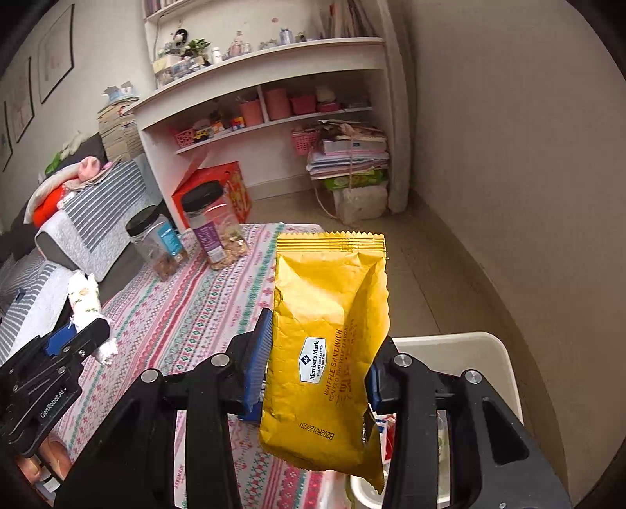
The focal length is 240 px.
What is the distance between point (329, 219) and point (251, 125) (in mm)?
583

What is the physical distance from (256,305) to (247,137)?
1066mm

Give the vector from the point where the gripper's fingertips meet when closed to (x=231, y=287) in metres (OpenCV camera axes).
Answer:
(-0.158, 0.024, 0.313)

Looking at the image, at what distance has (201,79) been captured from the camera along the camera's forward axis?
2.006 ft

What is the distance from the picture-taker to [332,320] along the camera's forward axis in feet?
0.36

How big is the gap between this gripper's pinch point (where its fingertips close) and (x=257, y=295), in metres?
0.30

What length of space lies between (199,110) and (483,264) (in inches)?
55.32

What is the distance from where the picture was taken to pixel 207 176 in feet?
3.44

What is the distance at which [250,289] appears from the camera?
423 millimetres

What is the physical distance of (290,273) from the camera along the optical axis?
125 millimetres

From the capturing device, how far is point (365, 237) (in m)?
0.13

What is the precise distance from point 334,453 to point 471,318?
0.67 meters

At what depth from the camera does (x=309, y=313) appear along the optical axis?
11.4 centimetres

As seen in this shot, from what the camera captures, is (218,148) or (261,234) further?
(218,148)

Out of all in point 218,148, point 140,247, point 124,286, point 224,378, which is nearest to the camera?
point 224,378

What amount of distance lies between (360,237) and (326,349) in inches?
2.39

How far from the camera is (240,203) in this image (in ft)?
3.86

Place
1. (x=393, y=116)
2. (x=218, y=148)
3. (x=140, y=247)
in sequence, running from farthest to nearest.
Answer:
(x=218, y=148) → (x=393, y=116) → (x=140, y=247)

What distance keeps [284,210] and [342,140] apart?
505 mm

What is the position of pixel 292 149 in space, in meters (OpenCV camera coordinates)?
(-0.115, -0.575, 1.215)

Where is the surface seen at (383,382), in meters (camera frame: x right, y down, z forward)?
(0.024, 0.043, 0.071)

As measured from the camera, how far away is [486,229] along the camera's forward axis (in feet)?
1.77

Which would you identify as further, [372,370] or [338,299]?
[338,299]

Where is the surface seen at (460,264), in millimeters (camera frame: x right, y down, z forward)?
(488, 29, 695)

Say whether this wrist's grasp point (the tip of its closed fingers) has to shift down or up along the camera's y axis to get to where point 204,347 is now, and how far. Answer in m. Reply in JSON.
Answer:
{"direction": "down", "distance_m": 0.115}

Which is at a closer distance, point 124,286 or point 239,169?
point 124,286

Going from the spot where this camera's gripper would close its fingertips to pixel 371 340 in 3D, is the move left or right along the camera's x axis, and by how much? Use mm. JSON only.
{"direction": "right", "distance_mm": 20}
